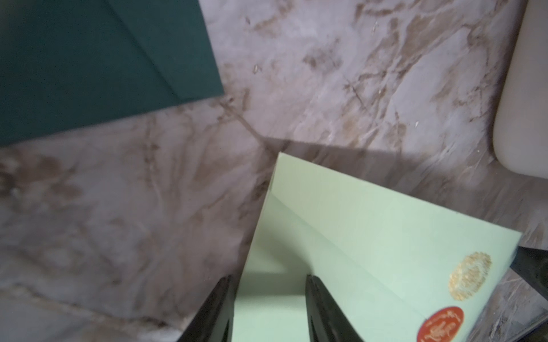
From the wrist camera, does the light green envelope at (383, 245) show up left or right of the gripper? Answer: right
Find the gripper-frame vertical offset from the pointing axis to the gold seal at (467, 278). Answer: down: 0.045 m
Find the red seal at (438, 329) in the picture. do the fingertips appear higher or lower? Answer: higher
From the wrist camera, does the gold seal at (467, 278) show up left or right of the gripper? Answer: right
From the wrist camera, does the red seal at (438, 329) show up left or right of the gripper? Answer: right
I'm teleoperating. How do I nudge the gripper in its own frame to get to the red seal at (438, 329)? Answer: right: 0.129 m / down: 0.077 m / forward: 0.019 m
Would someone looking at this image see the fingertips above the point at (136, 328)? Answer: yes
